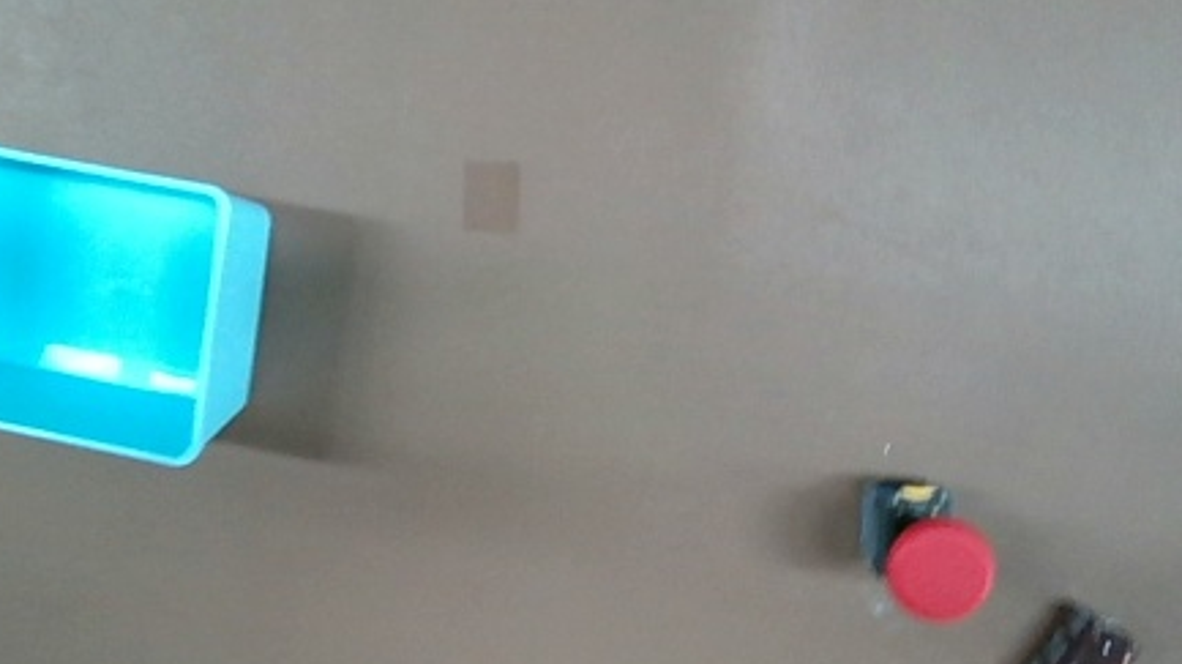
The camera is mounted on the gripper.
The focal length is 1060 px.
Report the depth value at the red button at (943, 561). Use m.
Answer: 0.381 meters
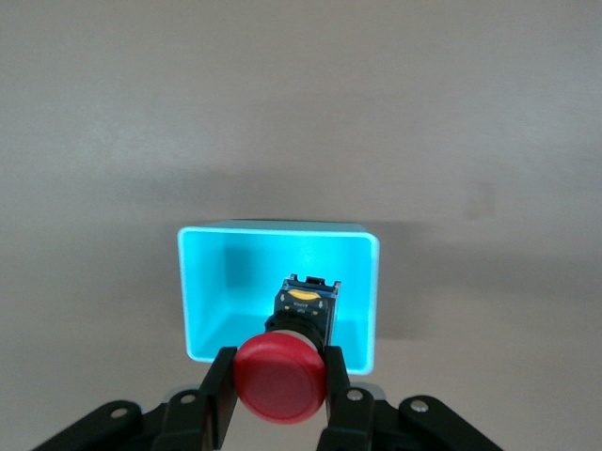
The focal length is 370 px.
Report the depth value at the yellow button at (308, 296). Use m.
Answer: 0.174 meters
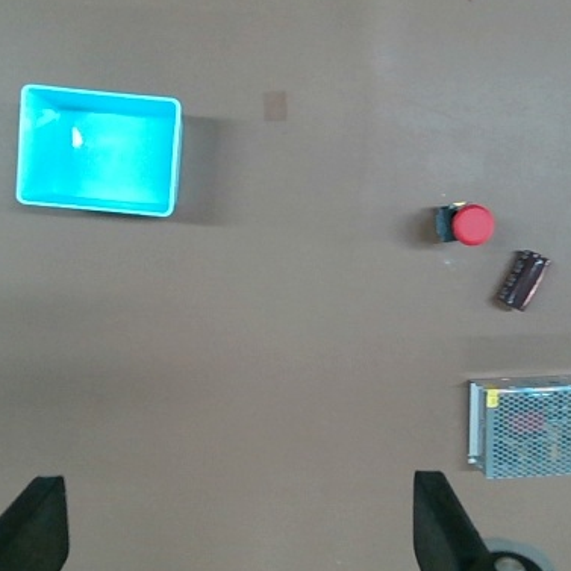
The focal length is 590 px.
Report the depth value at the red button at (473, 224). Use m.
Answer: 0.547 meters
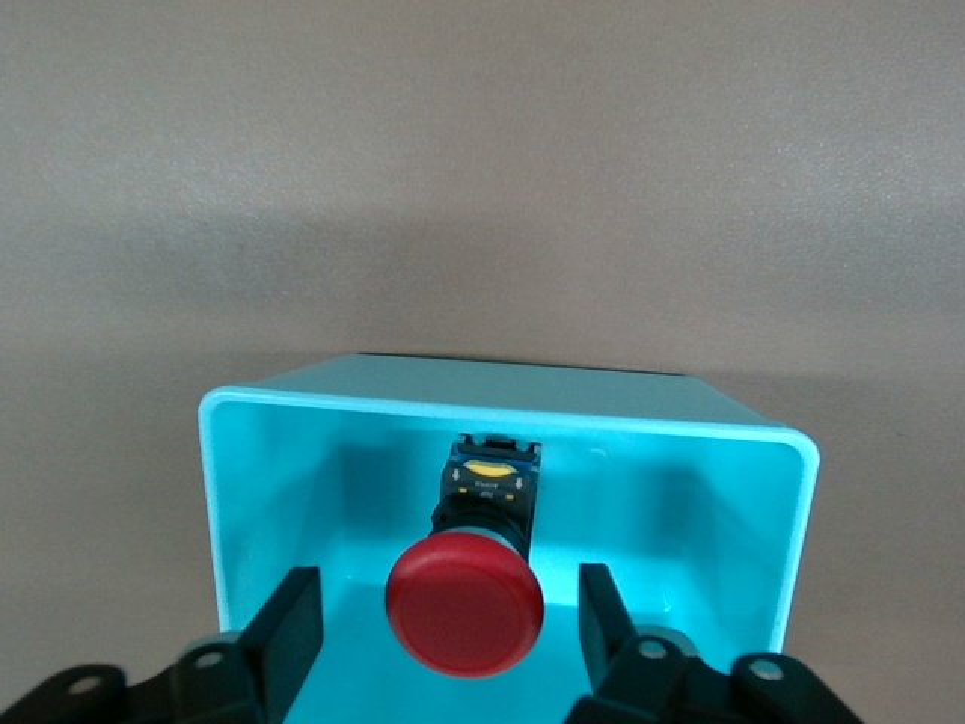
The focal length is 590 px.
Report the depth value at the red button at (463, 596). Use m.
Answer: 0.132 meters
